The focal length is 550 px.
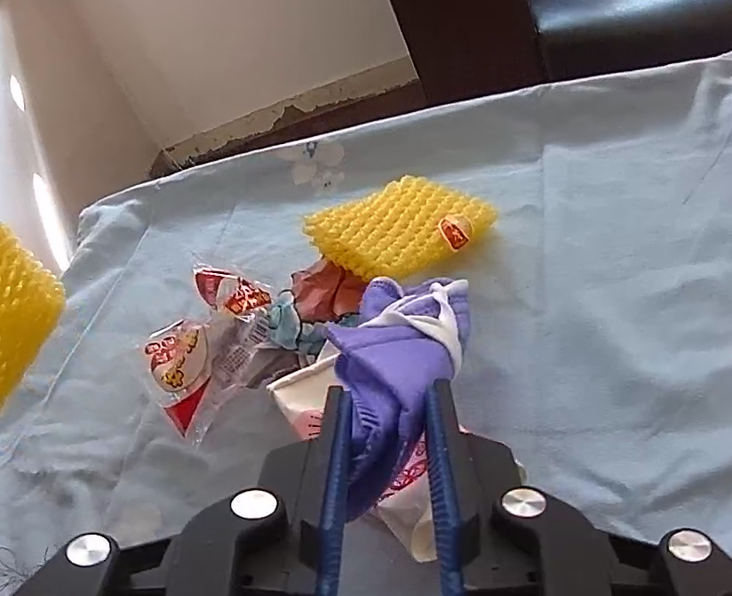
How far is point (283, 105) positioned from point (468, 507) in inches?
64.20

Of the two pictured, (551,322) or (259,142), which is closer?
(551,322)

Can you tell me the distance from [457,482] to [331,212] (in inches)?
6.79

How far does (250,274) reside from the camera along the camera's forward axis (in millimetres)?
313

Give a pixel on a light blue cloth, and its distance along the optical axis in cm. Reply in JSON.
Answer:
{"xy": [651, 296], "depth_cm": 20.0}

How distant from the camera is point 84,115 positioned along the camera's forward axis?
1348 millimetres

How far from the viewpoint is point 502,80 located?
2.373ft

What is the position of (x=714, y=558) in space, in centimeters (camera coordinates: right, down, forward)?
(4.9, 3.9, 6.0)

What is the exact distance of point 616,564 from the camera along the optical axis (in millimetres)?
69

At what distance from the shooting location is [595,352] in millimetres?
196

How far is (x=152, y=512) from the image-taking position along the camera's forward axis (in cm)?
22.4

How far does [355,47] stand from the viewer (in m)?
1.414

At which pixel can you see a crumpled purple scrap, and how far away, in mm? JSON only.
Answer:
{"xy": [393, 358], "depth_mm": 139}

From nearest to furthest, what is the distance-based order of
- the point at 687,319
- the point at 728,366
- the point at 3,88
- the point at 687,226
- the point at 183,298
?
the point at 728,366 < the point at 687,319 < the point at 687,226 < the point at 183,298 < the point at 3,88

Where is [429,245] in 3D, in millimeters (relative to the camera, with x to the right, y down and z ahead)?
(27, -22, 233)

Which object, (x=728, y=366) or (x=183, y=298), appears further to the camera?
(x=183, y=298)

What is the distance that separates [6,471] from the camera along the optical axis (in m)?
0.276

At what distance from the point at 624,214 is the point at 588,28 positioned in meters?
0.559

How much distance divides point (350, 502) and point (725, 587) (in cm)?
8.4
